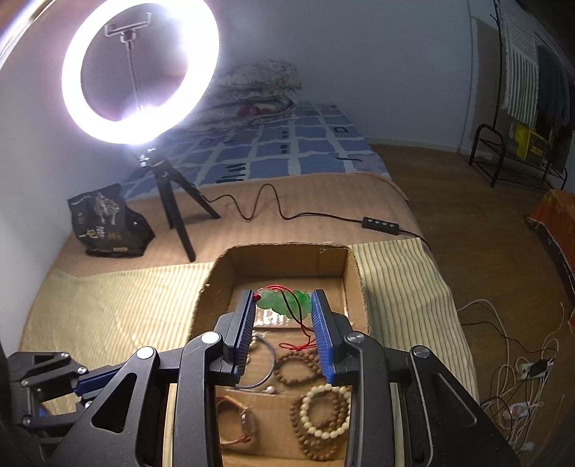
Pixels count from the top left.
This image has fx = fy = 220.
> If I'm looking through this camera, how far away is the spot at <431, 285>, in centimeters? Use a full sentence.
The spot at <431, 285> appears at a camera distance of 26.8 cm.
> What distance separates the spot at <155, 282> from the camera, in centimeters? Use a full sentence.
The camera sees the spot at <155, 282> at a depth of 33.3 cm.
> For this image, determine the depth of the spot at <227, 350>. (Unit: centimeters) Use a full sentence.
From the lens, the spot at <227, 350> is about 7.3 cm away.
> Could you figure out which of the spot at <215, 383> and the spot at <421, 94> is farther away? Use a full sentence.
For the spot at <215, 383> versus the spot at <421, 94>, the deeper object is the spot at <421, 94>.
> Which one is closer up, the spot at <138, 151> or the spot at <369, 355>? Use a full sentence.
Weighing the spot at <138, 151> against the spot at <369, 355> for camera distance, the nearer is the spot at <369, 355>.
